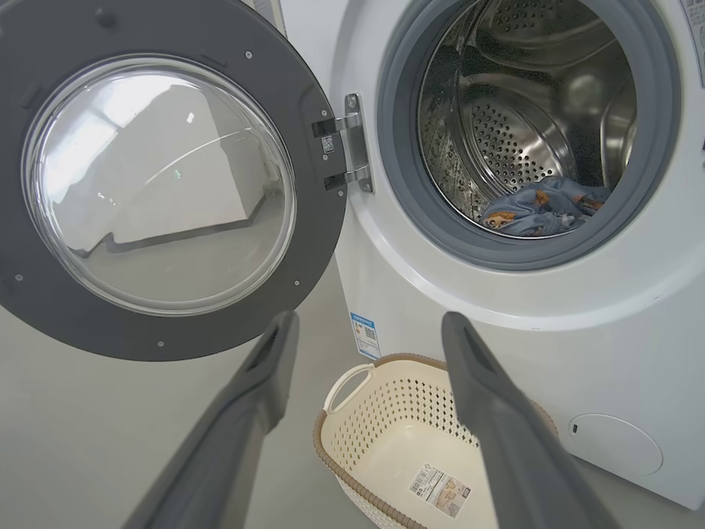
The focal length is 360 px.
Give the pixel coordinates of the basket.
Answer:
(330, 447)

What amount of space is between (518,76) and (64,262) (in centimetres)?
74.4

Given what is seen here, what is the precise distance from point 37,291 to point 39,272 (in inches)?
0.85

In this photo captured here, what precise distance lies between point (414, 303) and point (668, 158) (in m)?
0.364

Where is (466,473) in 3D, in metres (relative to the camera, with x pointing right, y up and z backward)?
(0.167, -0.306, -0.520)

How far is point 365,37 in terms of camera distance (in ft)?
1.428

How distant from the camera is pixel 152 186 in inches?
14.72

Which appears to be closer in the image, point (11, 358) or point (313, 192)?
point (313, 192)

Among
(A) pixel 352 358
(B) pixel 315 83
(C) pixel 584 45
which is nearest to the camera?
(B) pixel 315 83

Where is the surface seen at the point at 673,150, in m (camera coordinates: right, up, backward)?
(0.271, 0.096, -0.291)

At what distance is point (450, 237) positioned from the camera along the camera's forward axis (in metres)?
0.498

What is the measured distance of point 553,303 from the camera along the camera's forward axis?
0.430m

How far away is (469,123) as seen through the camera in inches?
28.37

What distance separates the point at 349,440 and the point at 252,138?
439 millimetres

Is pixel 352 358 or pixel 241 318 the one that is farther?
pixel 352 358

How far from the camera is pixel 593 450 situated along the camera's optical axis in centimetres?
46.5

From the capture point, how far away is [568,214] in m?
0.519

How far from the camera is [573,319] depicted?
0.413 metres
